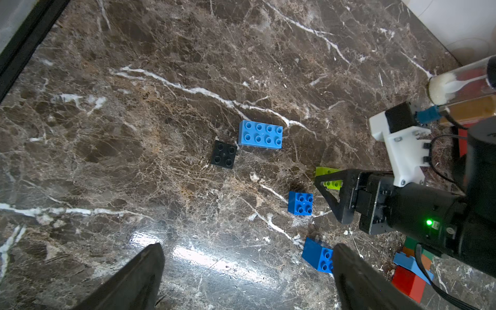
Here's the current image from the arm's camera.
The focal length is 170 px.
the blue square brick located at (300, 203) aperture needed	38 mm.
the near-black square plastic brick located at (223, 154) physical width	31 mm.
true width of the blue oblong brick located at (260, 134)	32 mm.
estimated depth of the tipped blue brick located at (318, 254)	257 mm.
